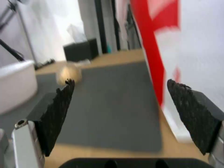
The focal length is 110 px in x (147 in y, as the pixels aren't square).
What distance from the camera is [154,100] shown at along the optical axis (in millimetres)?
303

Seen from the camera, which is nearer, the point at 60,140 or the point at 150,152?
the point at 150,152

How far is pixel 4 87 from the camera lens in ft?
1.184

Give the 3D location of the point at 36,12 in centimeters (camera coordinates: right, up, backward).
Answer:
(-60.1, 42.7, -88.8)

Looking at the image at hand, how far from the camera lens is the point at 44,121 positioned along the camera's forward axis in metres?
0.078

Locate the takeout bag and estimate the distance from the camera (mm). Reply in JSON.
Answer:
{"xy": [193, 46], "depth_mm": 164}

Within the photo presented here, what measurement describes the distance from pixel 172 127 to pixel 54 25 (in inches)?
37.99

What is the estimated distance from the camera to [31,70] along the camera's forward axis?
43.9cm

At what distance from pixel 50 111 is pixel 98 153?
161 millimetres

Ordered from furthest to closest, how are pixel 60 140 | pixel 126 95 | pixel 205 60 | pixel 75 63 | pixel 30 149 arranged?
pixel 75 63 > pixel 126 95 > pixel 60 140 > pixel 205 60 > pixel 30 149

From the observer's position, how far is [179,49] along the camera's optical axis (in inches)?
6.82

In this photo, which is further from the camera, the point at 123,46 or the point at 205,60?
the point at 123,46

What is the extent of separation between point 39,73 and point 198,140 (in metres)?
0.878

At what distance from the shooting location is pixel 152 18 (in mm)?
184

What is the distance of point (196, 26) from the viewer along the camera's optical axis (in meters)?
0.156

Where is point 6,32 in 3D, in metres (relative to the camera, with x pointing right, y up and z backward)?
(-0.878, 0.325, -0.933)

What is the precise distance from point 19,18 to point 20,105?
31.62 inches

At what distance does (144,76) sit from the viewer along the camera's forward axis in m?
0.416
